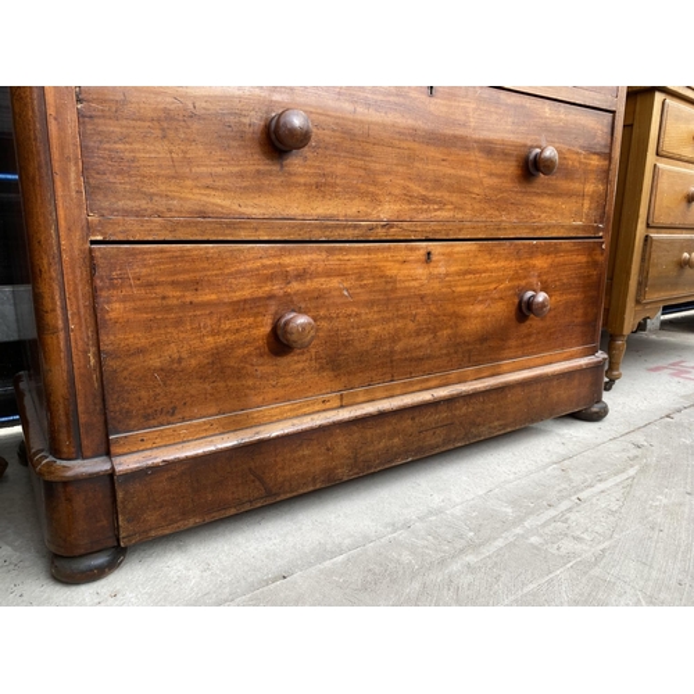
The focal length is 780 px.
Distance of the wooden drawer front at <342, 154> from the lens? -> 123 centimetres.
Please report the distance between the lens and the bun foot at <86, 565>. -> 113 centimetres.
Estimate the real-world distance between the wooden drawer front at <342, 154> and the bun foot at <86, 565>. -> 72 centimetres.
What's the distance between the round wooden knob at <290, 129> and the surface at <120, 514>? -> 60 centimetres.
I need the actual distance from the surface at <120, 539> to the surface at <668, 589>, not the on-screen one. -> 79 centimetres.
Estimate the distance between the camera and the round wooden knob at <290, 129>. -> 112 centimetres.
